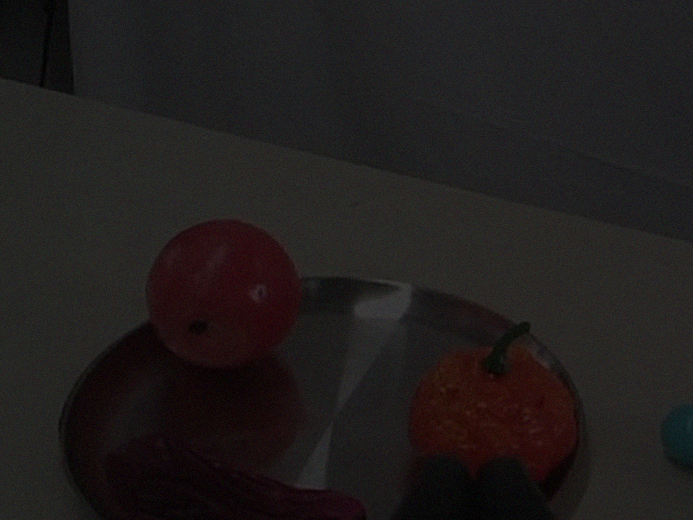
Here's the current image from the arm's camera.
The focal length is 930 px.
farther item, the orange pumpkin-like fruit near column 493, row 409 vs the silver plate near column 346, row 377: The silver plate
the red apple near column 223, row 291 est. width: 81 mm
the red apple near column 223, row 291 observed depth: 482 mm
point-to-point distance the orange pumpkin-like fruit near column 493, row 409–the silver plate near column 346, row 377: 122 mm
